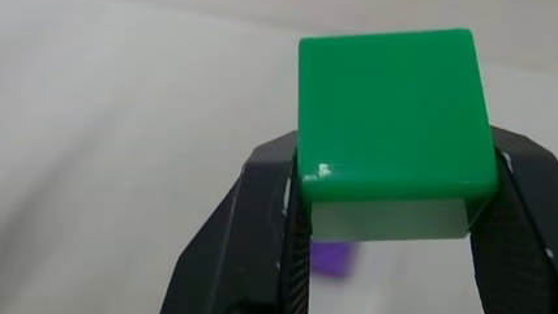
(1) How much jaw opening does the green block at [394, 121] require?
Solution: Just about 3.0 cm.
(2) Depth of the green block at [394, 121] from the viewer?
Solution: 8.1 cm, roughly.
